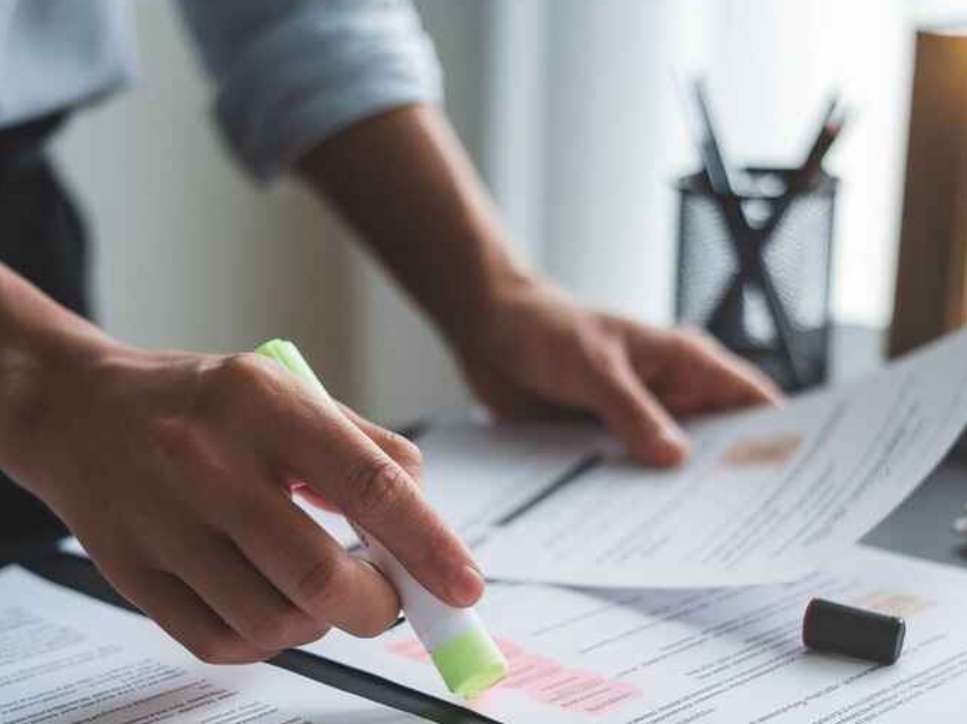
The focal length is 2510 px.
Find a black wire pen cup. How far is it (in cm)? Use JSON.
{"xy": [742, 268], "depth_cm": 112.6}
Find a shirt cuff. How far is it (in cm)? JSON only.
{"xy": [321, 81], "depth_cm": 113.8}
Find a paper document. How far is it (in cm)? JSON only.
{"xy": [757, 483], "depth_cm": 97.6}
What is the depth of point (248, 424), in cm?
80.4
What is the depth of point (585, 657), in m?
0.841
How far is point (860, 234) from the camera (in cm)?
147.5
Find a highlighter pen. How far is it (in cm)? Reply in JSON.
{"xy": [418, 602], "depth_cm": 80.6}
